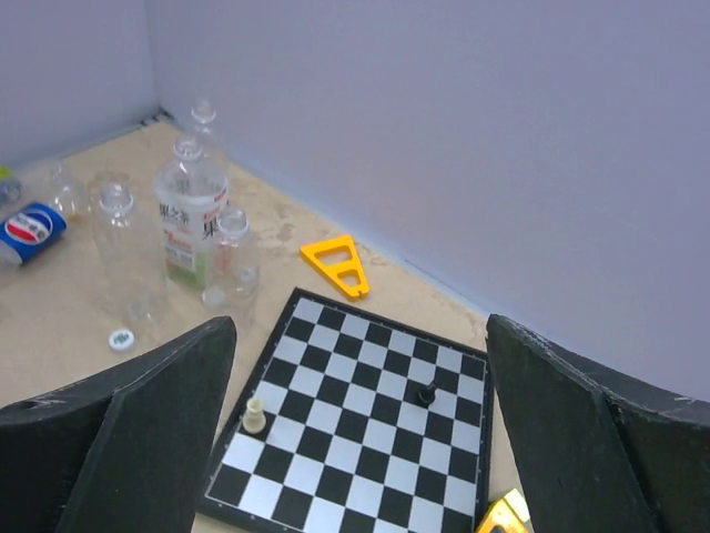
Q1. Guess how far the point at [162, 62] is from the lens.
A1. 85.5 centimetres

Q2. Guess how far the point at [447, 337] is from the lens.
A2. 67.7 centimetres

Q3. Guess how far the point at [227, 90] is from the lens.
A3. 79.8 centimetres

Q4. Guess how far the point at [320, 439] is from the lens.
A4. 51.0 centimetres

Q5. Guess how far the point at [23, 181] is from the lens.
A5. 65.6 centimetres

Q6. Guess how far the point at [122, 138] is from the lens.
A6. 83.4 centimetres

